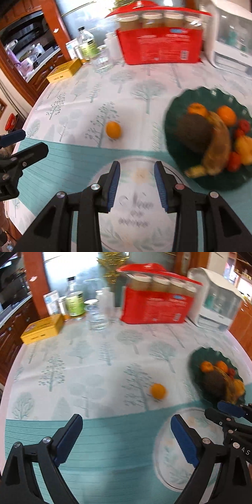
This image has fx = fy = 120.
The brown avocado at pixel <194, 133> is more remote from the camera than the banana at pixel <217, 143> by 0.028 metres.
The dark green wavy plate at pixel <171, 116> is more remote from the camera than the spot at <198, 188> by 0.065 metres.
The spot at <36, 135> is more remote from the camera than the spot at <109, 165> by 0.110 metres.
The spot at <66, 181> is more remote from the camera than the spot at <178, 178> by 0.044 metres.
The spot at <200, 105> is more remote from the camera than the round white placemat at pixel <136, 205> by 0.033 metres.
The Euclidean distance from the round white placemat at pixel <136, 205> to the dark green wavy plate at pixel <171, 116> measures 0.179 metres.
